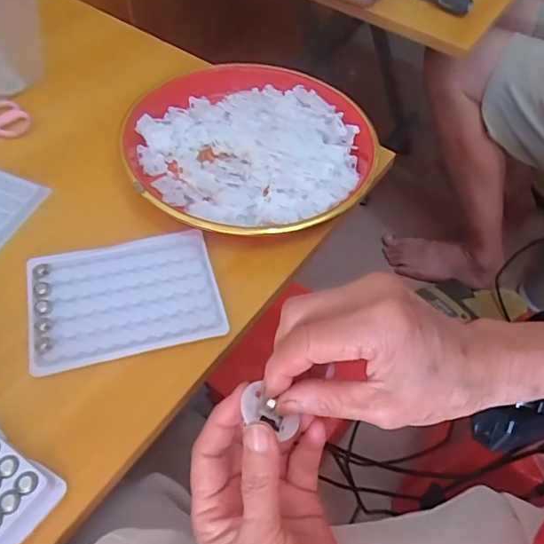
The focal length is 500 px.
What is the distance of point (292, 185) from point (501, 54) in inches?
18.90

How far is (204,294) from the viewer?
36.7 centimetres

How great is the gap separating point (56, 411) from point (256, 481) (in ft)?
0.507

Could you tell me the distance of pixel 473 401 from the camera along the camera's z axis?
24.5 centimetres

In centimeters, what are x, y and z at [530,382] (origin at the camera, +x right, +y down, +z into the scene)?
(12.9, 5.5, 25.2)

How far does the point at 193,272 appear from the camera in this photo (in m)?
0.377

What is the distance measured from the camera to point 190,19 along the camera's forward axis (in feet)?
3.161

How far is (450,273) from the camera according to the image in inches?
38.31

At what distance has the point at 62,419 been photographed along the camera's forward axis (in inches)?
12.52

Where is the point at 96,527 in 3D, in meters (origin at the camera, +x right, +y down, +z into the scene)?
(-0.110, 0.160, 0.317)

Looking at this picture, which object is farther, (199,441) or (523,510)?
(523,510)

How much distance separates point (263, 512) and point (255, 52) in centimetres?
97.7

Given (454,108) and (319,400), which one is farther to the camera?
(454,108)

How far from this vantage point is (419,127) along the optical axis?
1.171 meters

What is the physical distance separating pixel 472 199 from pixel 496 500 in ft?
1.965

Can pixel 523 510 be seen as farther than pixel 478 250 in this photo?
No

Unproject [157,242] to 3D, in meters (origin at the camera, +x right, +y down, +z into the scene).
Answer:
(-0.089, -0.023, 0.390)

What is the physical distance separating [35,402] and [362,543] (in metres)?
0.220

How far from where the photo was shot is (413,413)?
24.0 cm

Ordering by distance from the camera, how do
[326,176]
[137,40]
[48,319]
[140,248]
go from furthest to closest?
[137,40]
[326,176]
[140,248]
[48,319]

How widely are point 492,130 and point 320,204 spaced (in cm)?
50.5

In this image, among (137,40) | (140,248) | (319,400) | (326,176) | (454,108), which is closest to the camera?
(319,400)

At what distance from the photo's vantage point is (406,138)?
1190 millimetres
